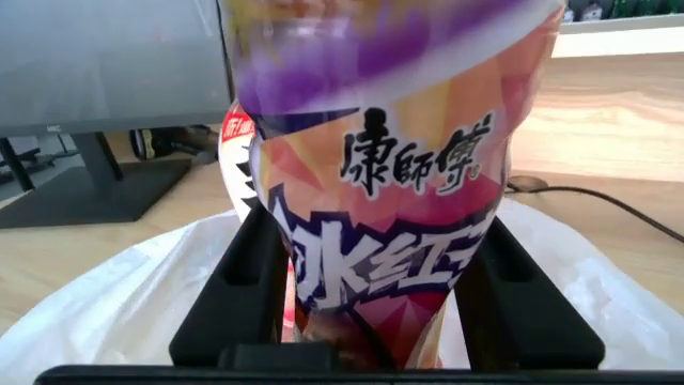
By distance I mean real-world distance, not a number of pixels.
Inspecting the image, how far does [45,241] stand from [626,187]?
2.306 ft

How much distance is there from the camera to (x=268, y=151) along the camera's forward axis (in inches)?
2.54

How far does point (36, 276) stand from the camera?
1.214 ft

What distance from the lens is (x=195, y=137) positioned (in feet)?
2.117

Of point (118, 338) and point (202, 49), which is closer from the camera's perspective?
point (118, 338)

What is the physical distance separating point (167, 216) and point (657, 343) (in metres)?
0.478

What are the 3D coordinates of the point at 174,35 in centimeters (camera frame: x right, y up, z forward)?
(-20.0, 19.4, 41.7)

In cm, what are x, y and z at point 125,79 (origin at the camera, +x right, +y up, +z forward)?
(-27.2, 14.8, 43.7)

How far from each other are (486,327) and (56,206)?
60.8 cm

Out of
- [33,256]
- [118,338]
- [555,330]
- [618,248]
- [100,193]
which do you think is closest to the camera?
[555,330]

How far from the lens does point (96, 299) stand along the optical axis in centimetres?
20.7

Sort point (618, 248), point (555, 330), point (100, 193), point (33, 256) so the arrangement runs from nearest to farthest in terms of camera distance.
point (555, 330), point (618, 248), point (33, 256), point (100, 193)

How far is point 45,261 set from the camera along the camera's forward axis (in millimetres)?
394

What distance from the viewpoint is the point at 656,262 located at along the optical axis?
0.290 m

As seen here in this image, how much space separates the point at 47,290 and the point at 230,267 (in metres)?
0.378

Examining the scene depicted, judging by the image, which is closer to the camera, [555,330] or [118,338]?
[555,330]

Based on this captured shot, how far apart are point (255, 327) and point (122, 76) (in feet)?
1.581

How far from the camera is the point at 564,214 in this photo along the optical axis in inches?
14.37

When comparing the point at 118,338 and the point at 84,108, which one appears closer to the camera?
the point at 118,338

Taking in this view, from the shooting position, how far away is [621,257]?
0.985 ft

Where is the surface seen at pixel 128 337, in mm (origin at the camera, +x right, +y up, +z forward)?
(-129, -85, 211)

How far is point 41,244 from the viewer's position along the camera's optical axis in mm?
430

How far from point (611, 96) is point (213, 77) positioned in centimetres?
46.2
